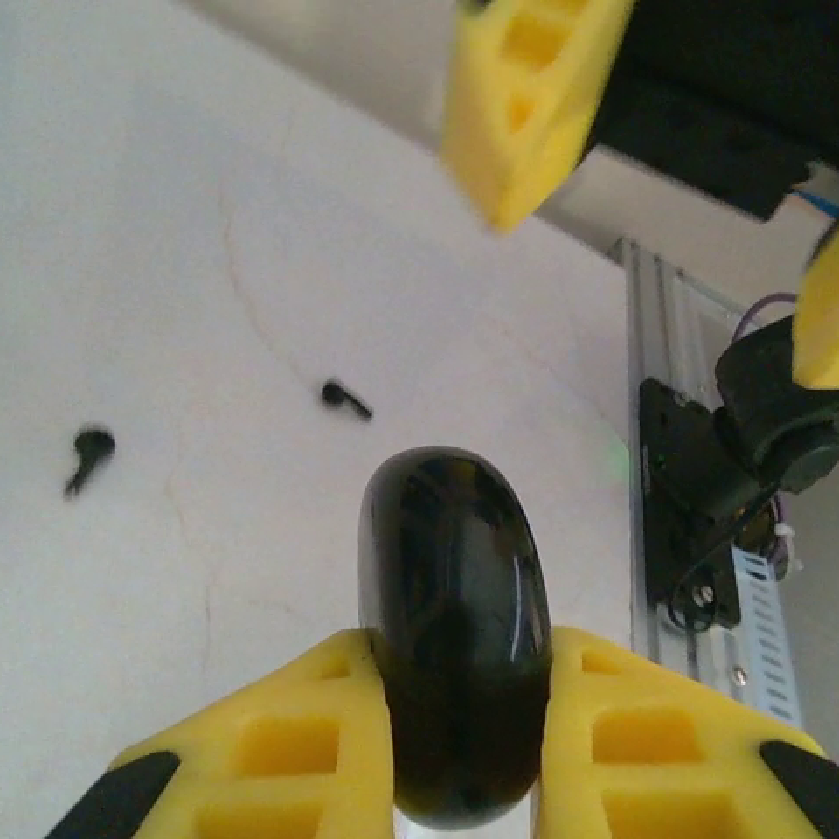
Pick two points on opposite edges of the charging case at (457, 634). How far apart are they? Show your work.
Physical size ≈ 2.0 cm
Endpoints: (373, 651), (549, 616)
Size in pixels = √((549 - 373)² + (651 - 616)²) = 179 px
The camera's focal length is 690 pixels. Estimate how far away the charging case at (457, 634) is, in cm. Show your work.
Distance from the camera = focal length · physical size / size in pixels = 690 · 2.0 / 179 = 7.7 cm
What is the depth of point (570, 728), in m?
0.07
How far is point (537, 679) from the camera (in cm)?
7.4
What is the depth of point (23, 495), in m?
0.28
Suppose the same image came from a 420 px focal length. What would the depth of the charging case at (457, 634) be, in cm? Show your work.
Distance from the camera = focal length · physical size / size in pixels = 420 · 2.0 / 179 = 4.7 cm
